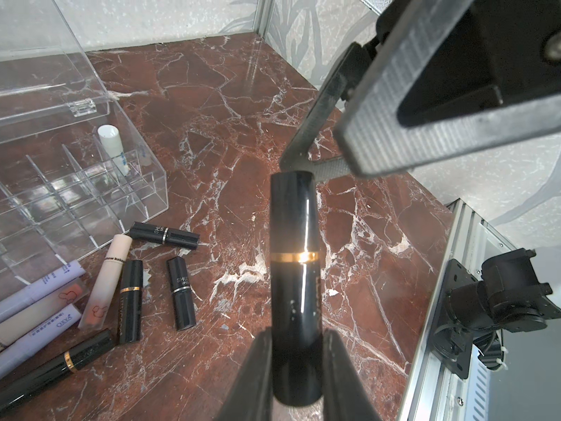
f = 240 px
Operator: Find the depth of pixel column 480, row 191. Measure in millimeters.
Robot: 566 millimeters
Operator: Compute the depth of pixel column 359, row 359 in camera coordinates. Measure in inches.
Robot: 12.4 inches
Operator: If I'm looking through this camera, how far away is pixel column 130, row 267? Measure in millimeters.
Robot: 273 millimeters
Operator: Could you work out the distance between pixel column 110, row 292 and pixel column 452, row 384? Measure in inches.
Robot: 18.6 inches
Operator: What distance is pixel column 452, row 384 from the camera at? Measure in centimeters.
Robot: 33.7 centimeters
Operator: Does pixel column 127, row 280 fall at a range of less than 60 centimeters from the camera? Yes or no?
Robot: Yes
